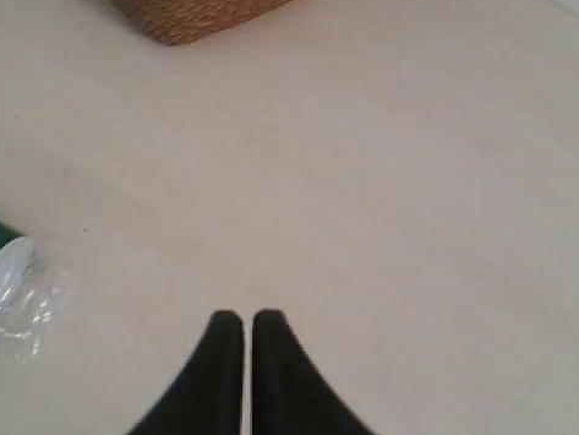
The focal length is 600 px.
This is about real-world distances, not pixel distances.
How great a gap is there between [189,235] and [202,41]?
0.142 meters

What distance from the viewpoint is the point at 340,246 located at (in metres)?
0.387

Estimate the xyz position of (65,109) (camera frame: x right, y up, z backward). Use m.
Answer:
(-0.146, 0.070, -0.384)

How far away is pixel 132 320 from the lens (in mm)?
352

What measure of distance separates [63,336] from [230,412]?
0.292 metres

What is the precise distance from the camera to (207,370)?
0.091 metres

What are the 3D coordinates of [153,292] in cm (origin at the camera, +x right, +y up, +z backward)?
(-8.1, -4.4, -35.8)

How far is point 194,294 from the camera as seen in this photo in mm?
362

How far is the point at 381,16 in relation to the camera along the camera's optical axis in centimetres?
44.8

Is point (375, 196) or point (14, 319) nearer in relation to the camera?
point (14, 319)

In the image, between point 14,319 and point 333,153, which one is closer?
point 14,319

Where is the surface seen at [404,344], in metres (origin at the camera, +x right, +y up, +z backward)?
(0.069, -0.077, -0.374)

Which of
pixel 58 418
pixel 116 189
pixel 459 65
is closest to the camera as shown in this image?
pixel 58 418

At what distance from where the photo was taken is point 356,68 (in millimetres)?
430

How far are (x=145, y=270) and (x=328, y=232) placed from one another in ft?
0.385

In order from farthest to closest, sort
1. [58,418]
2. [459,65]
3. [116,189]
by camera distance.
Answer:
[459,65]
[116,189]
[58,418]

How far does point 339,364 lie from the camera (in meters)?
0.364

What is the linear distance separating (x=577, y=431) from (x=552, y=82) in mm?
239

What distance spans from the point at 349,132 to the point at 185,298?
157mm

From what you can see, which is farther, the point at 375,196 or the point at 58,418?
the point at 375,196

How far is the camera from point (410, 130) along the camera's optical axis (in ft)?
1.382

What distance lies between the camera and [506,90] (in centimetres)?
44.4

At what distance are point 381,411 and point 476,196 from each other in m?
0.155
